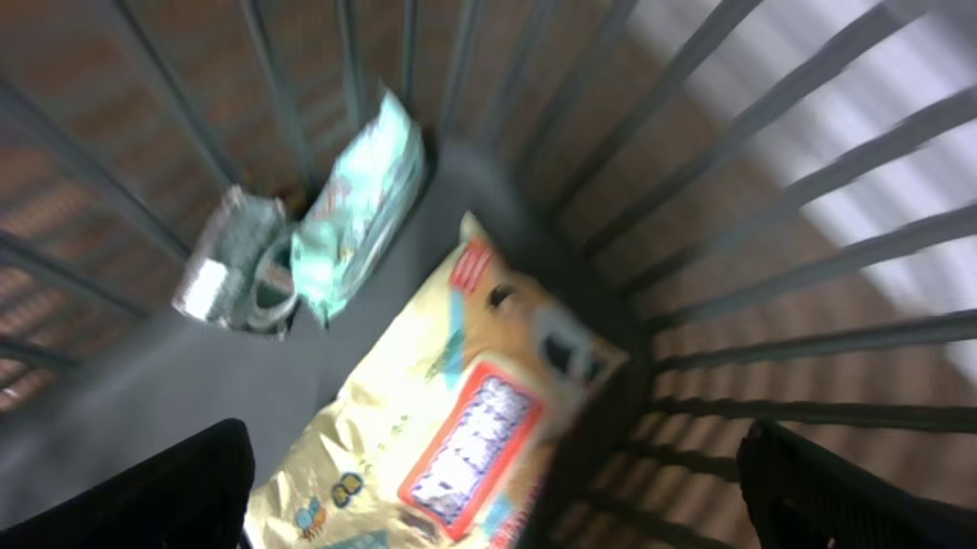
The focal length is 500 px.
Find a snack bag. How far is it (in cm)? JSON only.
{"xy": [412, 471], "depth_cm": 25.0}
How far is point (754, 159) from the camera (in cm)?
19.9
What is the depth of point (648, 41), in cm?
20.0
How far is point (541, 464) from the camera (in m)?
0.276
